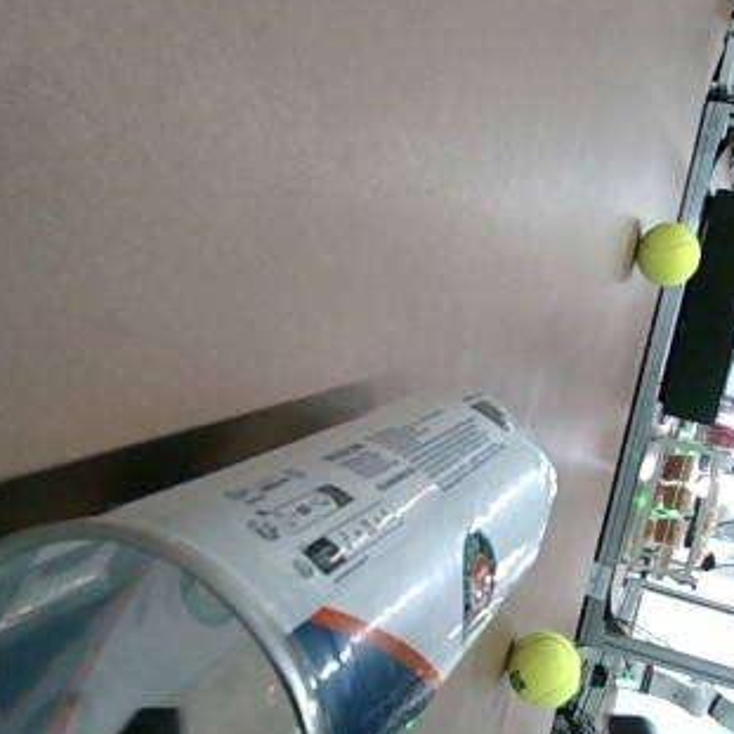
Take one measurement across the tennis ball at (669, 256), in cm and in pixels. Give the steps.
Real span ~ 6.5 cm
Edges: (669, 223), (669, 284)
Span in pixels = 284 - 223 = 61 px
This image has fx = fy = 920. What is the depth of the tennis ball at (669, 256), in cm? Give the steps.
Distance = focal length * real span / span in pixels = 920 * 6.5 / 61 = 98.0 cm
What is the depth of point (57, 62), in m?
0.151
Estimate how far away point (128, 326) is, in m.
0.186
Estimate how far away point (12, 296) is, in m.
0.154
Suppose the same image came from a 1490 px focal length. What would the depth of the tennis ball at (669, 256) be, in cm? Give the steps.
Distance = focal length * real span / span in pixels = 1490 * 6.5 / 61 = 158.8 cm
